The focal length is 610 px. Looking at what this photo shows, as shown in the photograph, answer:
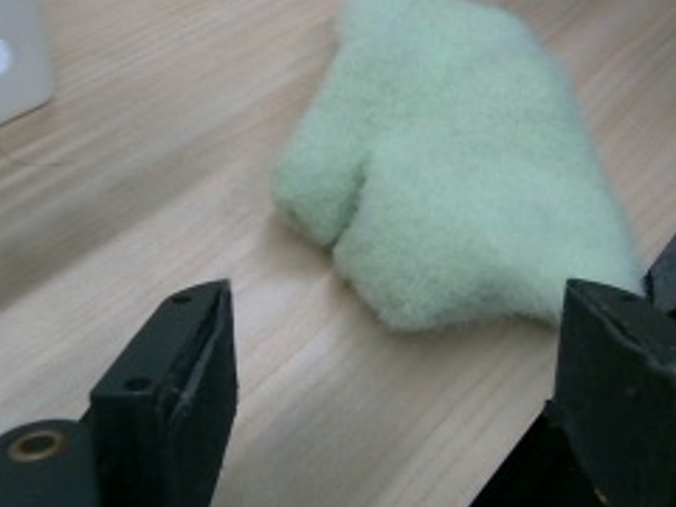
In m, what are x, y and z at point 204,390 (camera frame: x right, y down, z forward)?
(-0.018, 0.018, 0.081)

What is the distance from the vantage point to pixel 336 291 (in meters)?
0.146

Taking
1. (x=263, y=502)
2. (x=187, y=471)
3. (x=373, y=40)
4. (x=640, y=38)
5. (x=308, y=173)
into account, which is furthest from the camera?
(x=640, y=38)

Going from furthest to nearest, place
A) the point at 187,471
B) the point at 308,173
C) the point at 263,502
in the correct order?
the point at 308,173
the point at 263,502
the point at 187,471

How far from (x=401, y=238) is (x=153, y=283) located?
57 mm

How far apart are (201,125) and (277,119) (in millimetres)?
21

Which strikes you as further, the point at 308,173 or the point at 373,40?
the point at 373,40

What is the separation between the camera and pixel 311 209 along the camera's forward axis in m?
0.141

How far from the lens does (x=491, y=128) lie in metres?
0.148

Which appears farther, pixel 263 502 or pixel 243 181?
pixel 243 181

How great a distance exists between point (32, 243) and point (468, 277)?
9.6cm

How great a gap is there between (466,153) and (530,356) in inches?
2.03

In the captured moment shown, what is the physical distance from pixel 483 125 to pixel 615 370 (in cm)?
8.5

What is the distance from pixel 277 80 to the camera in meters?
0.180

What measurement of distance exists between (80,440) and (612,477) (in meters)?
0.066

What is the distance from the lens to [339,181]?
141mm

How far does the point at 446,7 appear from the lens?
0.589ft

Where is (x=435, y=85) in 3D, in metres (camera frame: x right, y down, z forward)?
(0.025, -0.043, 0.158)

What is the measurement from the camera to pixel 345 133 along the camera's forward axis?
14.6 cm

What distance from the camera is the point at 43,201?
0.473 feet

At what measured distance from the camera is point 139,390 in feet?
0.225

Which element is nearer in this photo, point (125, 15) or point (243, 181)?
point (243, 181)

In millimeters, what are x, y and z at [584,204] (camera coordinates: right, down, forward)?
(58, -12, 142)
